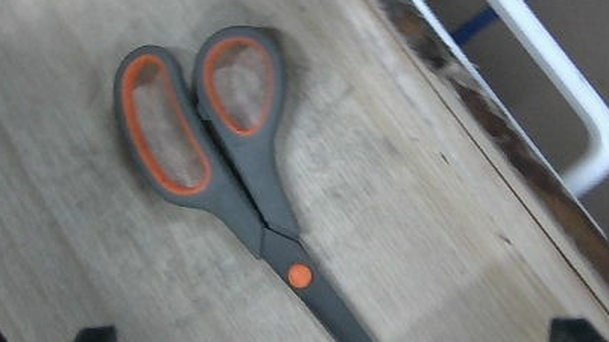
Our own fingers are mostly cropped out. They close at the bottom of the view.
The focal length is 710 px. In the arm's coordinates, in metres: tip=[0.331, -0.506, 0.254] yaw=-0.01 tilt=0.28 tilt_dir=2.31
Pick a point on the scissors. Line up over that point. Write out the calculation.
Scissors: pixel (207, 158)
Spot straight below the gripper: (373, 250)
Error right in the image ≈ -0.067 m
Error up in the image ≈ 0.039 m
Image right, in the arm's axes = (cos(yaw), sin(yaw)) = (cos(-0.01), sin(-0.01)) = (1.000, -0.010)
Image up, in the arm's axes = (-sin(yaw), cos(yaw)) = (0.010, 1.000)
Move = error right × image right + error up × image up = -0.067 × (1.000, -0.010) + 0.039 × (0.010, 1.000) = (-0.067, 0.040) m
Target = tip + move = (0.331, -0.506) + (-0.067, 0.040) = (0.264, -0.466) m
Length of the move = √((-0.067)² + 0.040²) = 0.078 m
Lined up already (within 0.02 m)? 0.078 ≥ 0.02, so no
